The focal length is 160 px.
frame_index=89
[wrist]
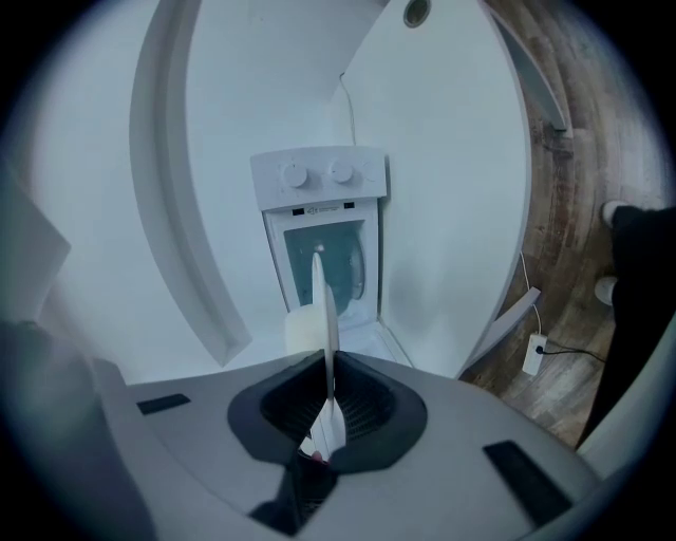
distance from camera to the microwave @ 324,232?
It's about 35.1 cm away.

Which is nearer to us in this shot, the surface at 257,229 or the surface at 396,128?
That would be the surface at 396,128.

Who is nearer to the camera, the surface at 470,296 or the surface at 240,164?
The surface at 470,296.

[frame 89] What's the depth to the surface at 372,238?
Estimated at 35.8 cm.

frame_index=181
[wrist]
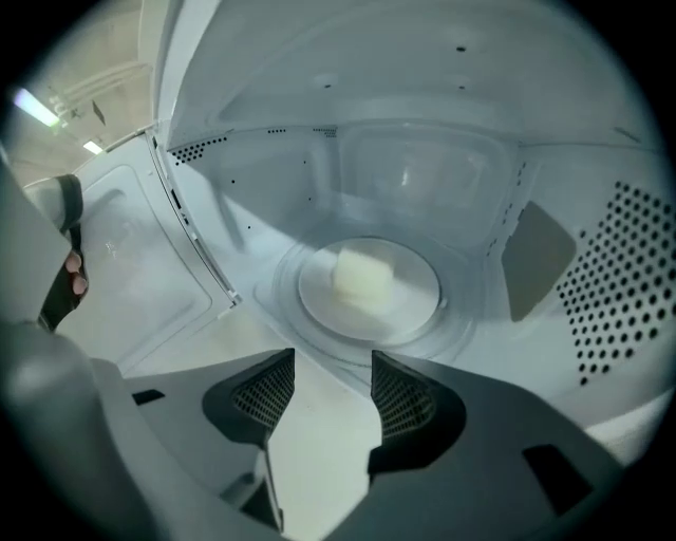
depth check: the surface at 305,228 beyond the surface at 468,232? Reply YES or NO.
YES.

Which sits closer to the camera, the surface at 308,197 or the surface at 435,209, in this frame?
The surface at 435,209 is closest.

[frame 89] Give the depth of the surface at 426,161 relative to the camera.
The depth is 20.1 cm.

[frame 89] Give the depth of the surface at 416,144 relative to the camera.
The surface at 416,144 sits about 20.5 cm away.

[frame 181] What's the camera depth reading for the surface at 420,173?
About 20.2 cm from the camera.

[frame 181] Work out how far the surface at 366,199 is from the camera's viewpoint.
It's roughly 28.2 cm from the lens.

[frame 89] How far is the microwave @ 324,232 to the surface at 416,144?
About 24.9 cm apart.

